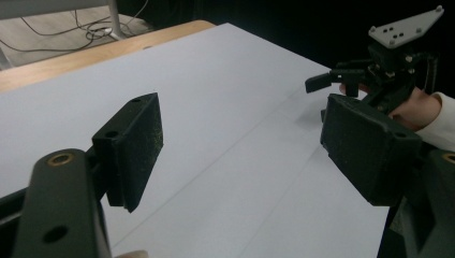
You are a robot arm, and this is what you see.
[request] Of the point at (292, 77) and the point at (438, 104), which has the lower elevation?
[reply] The point at (292, 77).
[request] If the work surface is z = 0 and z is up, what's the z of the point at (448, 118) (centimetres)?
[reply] Around 7.7 cm.
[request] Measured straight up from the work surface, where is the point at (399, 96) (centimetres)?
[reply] Around 9.4 cm.
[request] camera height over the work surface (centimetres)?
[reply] Around 23.2 cm.
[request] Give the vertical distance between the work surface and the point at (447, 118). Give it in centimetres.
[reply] Around 7.6 cm.
